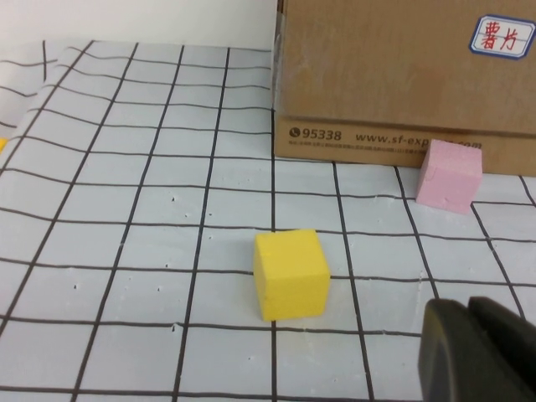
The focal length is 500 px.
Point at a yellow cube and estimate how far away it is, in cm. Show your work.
Pixel: (291, 273)
Edges: (288, 230), (296, 318)
Size in pixels = sqrt((296 - 288)^2 + (318 - 230)^2) = 88 px
Real size: about 5.2 cm
Depth = focal length * real size / size in pixels = 500 * 5.2 / 88 = 29.5 cm
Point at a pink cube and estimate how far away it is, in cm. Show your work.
Pixel: (450, 175)
Edges: (443, 208), (458, 143)
Size in pixels = sqrt((458 - 443)^2 + (208 - 143)^2) = 67 px
Real size: about 5.0 cm
Depth = focal length * real size / size in pixels = 500 * 5.0 / 67 = 37.3 cm
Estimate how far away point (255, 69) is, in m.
0.556
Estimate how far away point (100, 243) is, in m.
0.342
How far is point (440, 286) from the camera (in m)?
0.325
